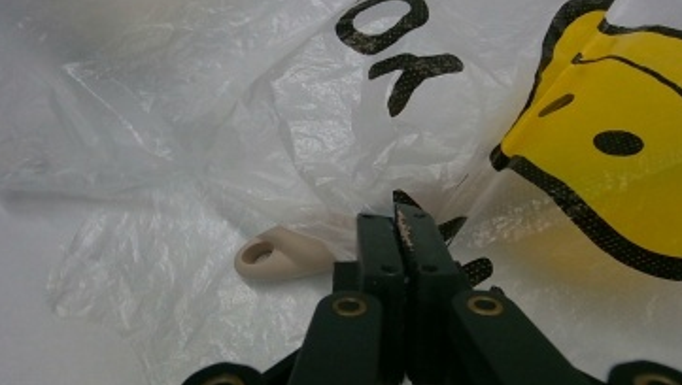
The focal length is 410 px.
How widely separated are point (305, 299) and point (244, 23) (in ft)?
0.587

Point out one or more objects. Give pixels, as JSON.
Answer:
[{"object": "film", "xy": [252, 140]}]

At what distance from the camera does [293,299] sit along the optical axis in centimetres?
14.9

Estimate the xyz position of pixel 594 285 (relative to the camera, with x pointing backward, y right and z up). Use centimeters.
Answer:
(-12.9, 8.1, -3.0)

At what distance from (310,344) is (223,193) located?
0.141m

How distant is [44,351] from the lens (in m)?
0.164

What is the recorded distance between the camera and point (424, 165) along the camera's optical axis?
6.92 inches

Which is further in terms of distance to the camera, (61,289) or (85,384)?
(61,289)

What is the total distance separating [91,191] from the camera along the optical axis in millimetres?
201

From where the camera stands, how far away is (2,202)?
21.1 centimetres

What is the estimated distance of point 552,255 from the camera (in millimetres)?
139

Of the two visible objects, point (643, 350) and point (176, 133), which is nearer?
point (643, 350)

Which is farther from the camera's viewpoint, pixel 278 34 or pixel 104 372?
pixel 278 34

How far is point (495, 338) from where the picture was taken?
0.194 ft

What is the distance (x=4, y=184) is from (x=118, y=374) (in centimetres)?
13.3

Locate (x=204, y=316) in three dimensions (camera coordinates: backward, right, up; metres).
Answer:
(-0.157, -0.052, -0.047)

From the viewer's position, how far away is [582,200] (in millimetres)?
142

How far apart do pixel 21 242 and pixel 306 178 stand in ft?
0.456
